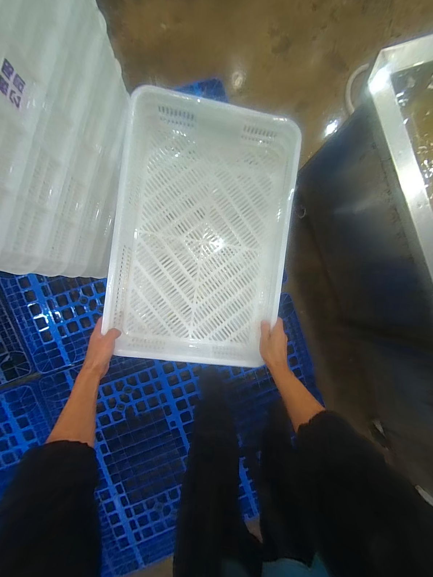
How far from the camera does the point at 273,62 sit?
1.249 metres

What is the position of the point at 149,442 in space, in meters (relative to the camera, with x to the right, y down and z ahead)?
(-0.319, 0.731, 1.041)

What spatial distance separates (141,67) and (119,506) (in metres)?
2.159

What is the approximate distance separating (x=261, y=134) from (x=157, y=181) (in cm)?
30.2

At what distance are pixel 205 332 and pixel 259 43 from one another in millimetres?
1654

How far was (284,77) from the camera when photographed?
4.101 feet

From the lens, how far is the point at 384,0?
1397 millimetres

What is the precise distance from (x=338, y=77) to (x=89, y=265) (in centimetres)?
174.9

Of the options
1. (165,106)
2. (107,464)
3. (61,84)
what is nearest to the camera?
(61,84)

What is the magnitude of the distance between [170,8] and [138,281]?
1.578m

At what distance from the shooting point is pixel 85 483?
310mm

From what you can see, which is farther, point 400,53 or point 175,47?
point 175,47

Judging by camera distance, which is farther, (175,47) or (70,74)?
(175,47)

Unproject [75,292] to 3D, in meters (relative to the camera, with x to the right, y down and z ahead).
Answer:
(-0.647, 0.019, 1.006)

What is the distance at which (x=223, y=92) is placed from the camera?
1059 mm

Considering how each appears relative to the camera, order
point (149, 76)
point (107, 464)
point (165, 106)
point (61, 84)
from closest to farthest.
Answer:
point (61, 84), point (165, 106), point (107, 464), point (149, 76)

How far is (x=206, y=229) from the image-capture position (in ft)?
1.997

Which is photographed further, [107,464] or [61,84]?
[107,464]

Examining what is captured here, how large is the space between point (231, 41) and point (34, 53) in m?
1.377

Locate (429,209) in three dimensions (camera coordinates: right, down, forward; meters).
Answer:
(0.547, -0.204, 0.566)

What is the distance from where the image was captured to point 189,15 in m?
1.183

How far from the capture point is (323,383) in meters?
1.375

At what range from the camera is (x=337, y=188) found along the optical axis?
0.929m
